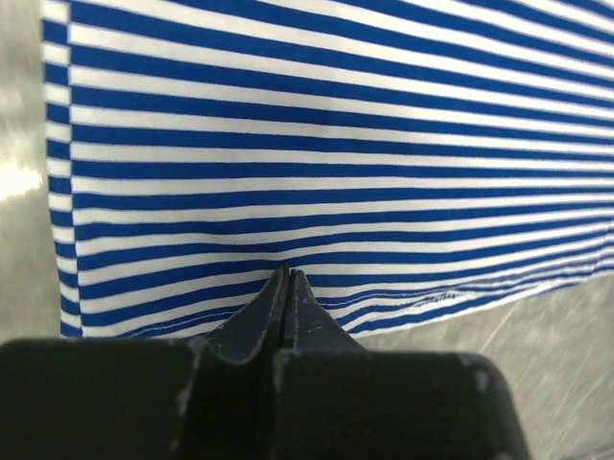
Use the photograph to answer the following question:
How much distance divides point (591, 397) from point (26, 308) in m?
0.475

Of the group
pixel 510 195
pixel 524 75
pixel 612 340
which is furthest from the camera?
pixel 612 340

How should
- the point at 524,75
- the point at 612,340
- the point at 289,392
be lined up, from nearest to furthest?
the point at 289,392, the point at 524,75, the point at 612,340

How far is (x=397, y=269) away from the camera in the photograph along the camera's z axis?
18.1 cm

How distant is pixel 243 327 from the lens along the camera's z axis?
0.087 m

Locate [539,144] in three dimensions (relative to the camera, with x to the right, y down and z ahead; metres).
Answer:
(0.120, -0.045, 0.191)

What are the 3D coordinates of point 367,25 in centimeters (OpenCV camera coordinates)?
(2.1, -7.1, 12.8)

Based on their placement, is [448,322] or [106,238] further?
[448,322]

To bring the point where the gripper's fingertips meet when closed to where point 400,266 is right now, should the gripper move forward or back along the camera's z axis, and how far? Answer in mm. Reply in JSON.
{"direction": "forward", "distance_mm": 32}

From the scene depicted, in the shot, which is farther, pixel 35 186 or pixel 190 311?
pixel 190 311

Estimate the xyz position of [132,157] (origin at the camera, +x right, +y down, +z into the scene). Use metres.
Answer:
(-0.052, -0.022, 0.112)

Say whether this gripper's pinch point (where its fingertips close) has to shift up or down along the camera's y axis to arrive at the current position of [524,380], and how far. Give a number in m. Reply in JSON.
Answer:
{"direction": "down", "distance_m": 0.099}

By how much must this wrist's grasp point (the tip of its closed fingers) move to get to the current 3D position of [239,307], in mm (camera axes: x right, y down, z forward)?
(-21, 12, 2)

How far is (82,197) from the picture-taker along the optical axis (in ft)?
0.361

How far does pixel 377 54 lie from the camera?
0.133m

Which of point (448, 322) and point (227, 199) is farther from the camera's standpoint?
point (448, 322)

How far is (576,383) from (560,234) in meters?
0.198

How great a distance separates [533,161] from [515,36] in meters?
0.066

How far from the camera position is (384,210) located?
0.537 feet

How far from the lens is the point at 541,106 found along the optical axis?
7.14 inches

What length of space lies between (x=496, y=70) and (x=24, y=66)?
17.0 cm

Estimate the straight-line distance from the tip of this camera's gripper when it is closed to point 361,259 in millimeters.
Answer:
37

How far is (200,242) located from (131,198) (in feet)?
0.089

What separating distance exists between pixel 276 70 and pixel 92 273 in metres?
0.088

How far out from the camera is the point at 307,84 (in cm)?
12.7

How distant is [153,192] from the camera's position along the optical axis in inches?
4.68

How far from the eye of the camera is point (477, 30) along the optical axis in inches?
5.83
